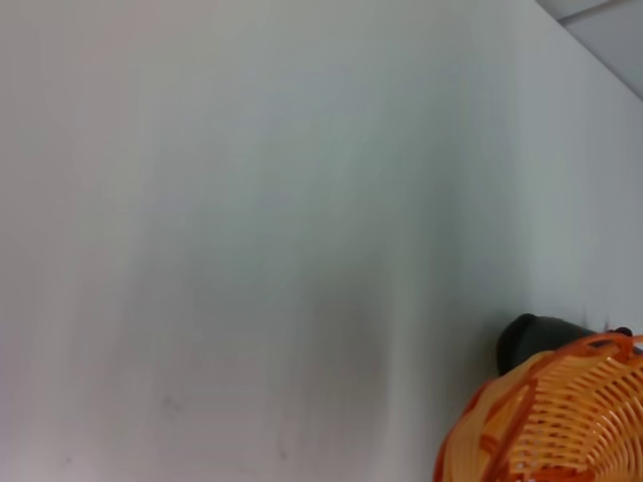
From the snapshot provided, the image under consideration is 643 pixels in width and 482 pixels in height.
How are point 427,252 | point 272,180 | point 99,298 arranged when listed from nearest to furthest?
point 99,298, point 272,180, point 427,252

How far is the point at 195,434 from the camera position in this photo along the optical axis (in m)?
0.25

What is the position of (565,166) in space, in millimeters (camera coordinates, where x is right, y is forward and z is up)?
(184, 467, 62)

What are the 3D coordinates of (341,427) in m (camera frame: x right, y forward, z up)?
(0.010, 0.294, -0.085)

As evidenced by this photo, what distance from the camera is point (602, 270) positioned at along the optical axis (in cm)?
48.5

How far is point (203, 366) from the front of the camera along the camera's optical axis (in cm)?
25.4

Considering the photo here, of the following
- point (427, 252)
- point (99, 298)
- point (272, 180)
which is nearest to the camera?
point (99, 298)

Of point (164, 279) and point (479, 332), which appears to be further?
point (479, 332)

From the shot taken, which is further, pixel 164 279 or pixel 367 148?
pixel 367 148

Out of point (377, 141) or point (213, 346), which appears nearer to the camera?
point (213, 346)

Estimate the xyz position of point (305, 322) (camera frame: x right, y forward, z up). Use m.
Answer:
(-0.007, 0.287, -0.035)

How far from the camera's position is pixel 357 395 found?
0.30m

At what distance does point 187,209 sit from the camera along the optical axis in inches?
10.08

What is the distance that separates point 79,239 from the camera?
22.9 centimetres

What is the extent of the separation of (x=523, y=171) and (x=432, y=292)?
0.14m

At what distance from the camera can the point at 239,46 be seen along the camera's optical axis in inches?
11.01

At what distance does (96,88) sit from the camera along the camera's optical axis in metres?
0.24

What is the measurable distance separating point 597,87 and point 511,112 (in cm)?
14.2

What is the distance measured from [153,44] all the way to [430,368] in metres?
0.21

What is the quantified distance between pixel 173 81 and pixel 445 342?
20.0 centimetres

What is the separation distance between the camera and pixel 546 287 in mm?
425

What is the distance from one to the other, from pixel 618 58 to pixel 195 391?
0.50m

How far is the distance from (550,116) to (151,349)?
35.1cm
